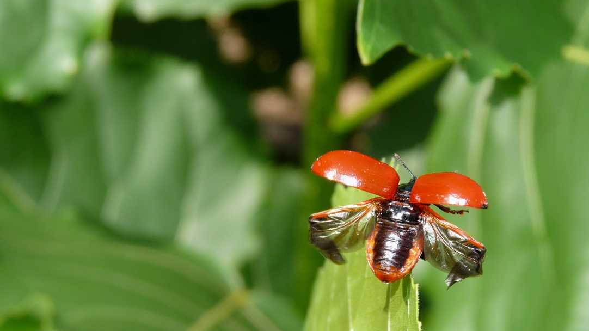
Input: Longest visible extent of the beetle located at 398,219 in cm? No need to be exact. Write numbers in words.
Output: two centimetres
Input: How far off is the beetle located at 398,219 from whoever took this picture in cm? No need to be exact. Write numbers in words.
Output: twelve centimetres
